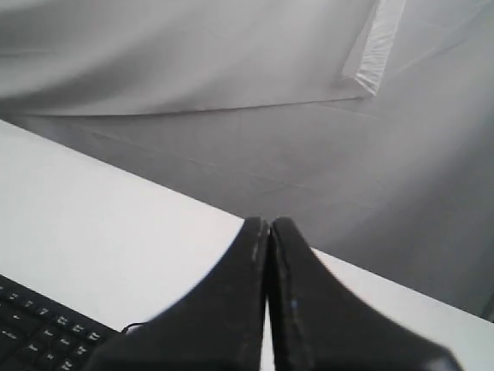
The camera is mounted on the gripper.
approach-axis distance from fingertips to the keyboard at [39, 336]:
21.8 cm
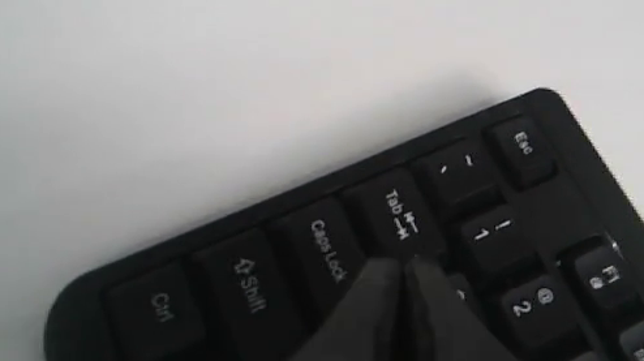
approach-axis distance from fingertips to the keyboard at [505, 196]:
4.7 cm
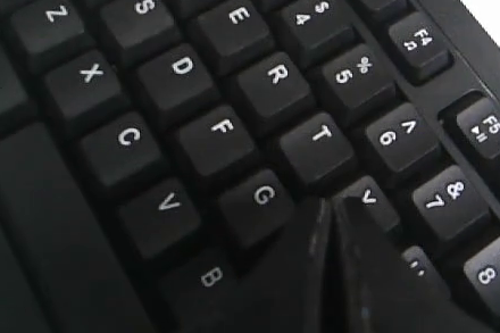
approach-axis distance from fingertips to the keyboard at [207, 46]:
3.6 cm
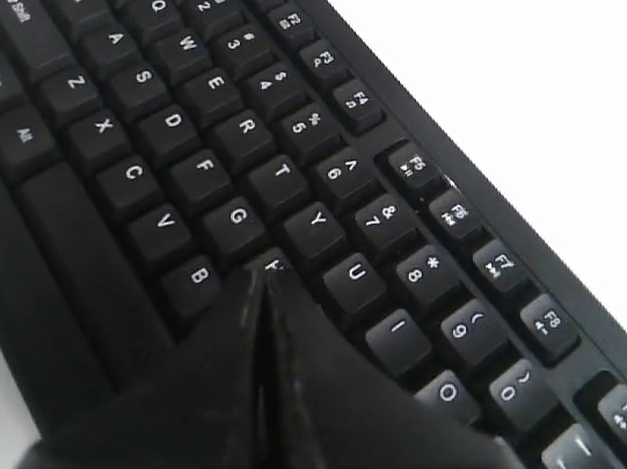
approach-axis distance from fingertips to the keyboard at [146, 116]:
7.8 cm
